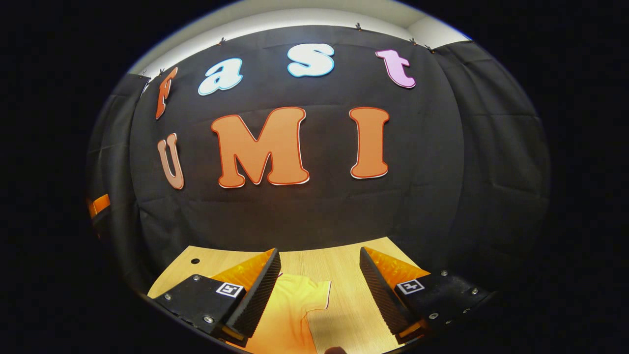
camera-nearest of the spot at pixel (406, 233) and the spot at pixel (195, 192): The spot at pixel (195, 192)
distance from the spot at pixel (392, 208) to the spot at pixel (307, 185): 39.0 cm
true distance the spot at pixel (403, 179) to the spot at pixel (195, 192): 90.4 cm
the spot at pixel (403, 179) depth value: 59.3 cm
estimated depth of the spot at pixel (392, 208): 62.9 cm
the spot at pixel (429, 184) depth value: 59.2 cm
